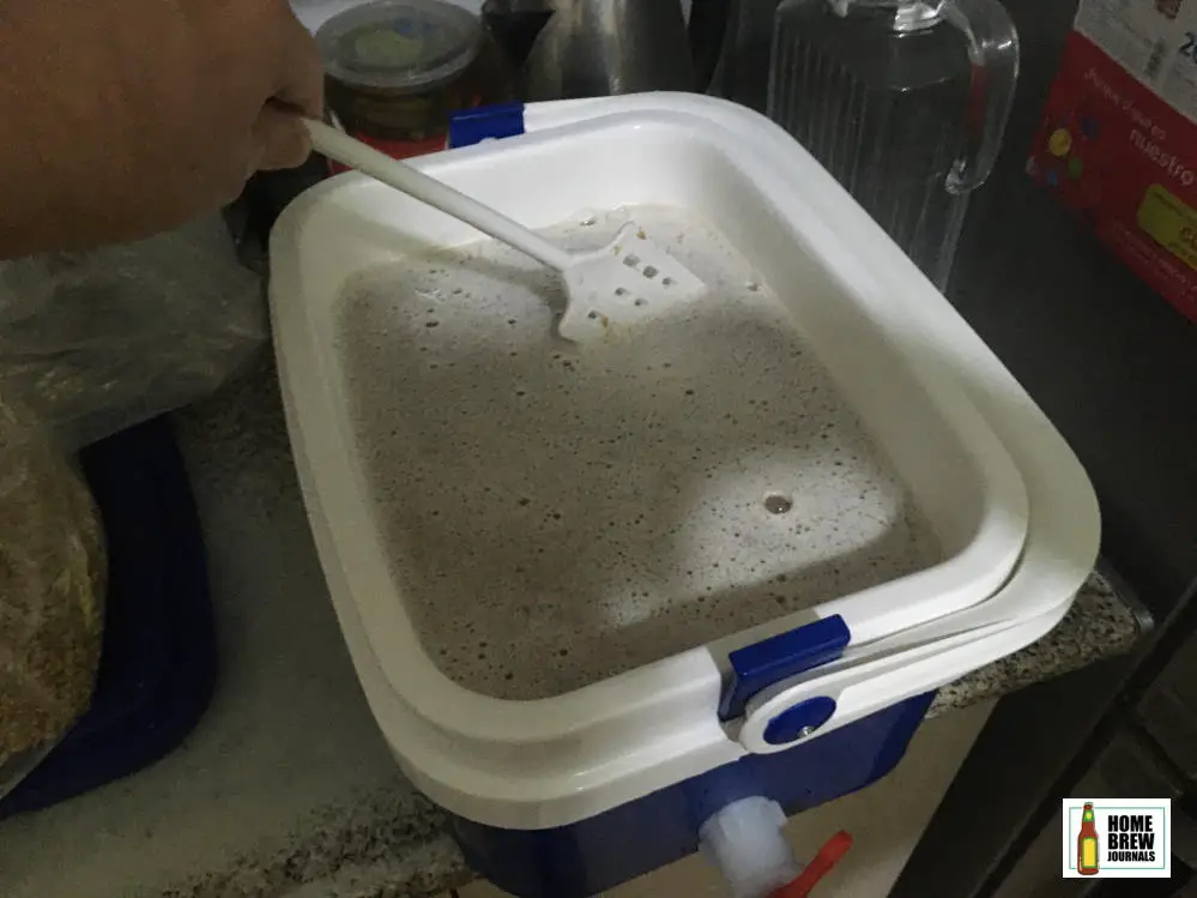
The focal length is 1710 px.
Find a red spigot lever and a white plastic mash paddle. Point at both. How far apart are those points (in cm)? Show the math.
Red spigot lever: pixel (816, 867), depth ≈ 77.1 cm
White plastic mash paddle: pixel (585, 273), depth ≈ 92.4 cm
Gap across the image ≈ 30.1 cm
Depth gap = 92.4 - 77.1 = 15.3 cm
Total distance = √(gap across the image² + depth gap²) = √(30.1² + 15.3²) = 33.8 cm
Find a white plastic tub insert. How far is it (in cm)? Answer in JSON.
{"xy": [648, 484], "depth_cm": 85.8}
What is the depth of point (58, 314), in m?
0.880
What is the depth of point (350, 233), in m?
0.933
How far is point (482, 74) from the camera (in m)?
1.025
